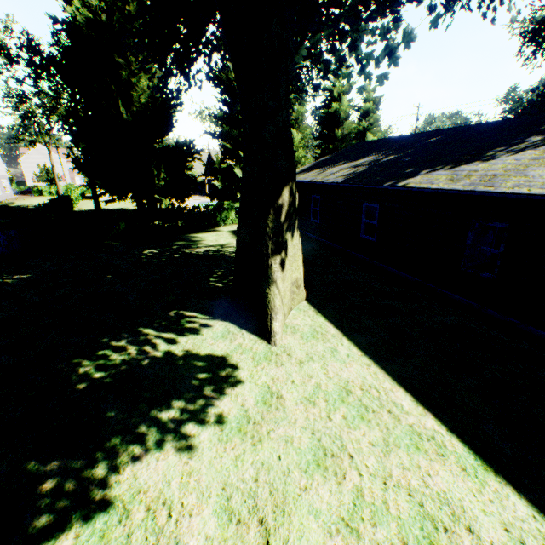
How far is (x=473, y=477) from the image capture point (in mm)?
3898

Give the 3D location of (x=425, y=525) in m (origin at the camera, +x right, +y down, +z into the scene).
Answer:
(1.90, 3.15, 3.39)

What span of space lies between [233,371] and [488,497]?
455cm

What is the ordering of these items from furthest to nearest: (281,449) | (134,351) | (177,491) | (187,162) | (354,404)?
(187,162) → (134,351) → (354,404) → (281,449) → (177,491)

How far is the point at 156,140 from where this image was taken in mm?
24438

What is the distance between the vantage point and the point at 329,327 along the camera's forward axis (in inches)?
302

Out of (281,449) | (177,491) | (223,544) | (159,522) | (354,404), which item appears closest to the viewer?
(223,544)

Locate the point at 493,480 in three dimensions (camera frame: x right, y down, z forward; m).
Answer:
(3.12, 2.94, 3.85)

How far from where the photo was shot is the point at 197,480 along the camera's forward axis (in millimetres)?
3955

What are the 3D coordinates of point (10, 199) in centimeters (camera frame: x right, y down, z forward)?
(-3973, -1105, 4134)

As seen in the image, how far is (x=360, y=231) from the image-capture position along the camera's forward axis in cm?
1298

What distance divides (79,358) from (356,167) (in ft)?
42.8

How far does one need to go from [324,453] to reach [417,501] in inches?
51.4

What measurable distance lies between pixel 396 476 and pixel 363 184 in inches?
361

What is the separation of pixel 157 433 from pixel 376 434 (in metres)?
3.73

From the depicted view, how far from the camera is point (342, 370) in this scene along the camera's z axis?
604 centimetres

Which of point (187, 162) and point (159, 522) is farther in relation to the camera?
point (187, 162)

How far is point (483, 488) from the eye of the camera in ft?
12.3

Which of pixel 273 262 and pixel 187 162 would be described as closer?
pixel 273 262

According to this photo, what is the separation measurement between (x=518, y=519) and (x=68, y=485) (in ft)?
19.8

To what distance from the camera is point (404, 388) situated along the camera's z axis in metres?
5.48

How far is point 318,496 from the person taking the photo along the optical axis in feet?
12.2
